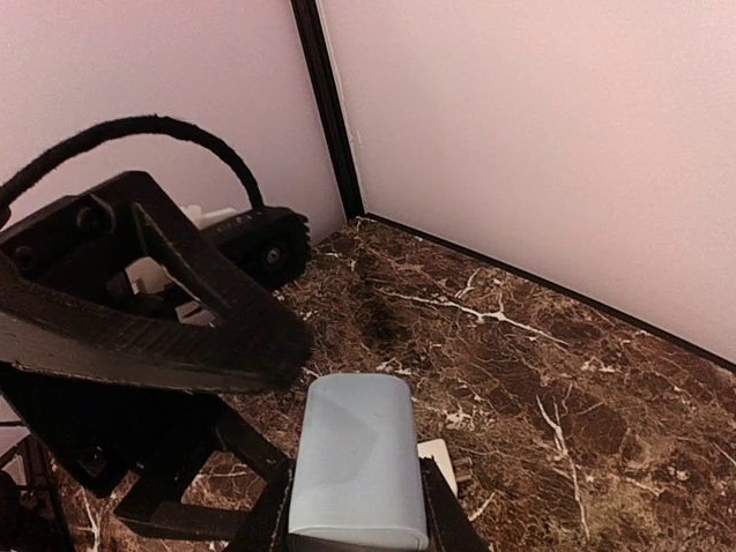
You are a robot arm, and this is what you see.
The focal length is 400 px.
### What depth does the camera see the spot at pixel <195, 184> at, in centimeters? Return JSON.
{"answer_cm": 56.3}

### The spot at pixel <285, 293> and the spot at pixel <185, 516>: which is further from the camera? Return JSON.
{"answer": "spot at pixel <285, 293>"}

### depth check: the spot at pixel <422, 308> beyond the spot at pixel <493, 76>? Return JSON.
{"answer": true}

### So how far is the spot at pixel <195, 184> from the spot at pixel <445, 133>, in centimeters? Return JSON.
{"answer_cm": 38.6}

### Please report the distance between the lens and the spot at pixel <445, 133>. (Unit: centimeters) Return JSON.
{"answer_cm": 54.9}

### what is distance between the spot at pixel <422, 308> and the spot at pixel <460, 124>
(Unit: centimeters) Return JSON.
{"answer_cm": 26.6}

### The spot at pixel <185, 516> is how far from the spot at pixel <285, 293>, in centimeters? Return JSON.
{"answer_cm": 51.9}

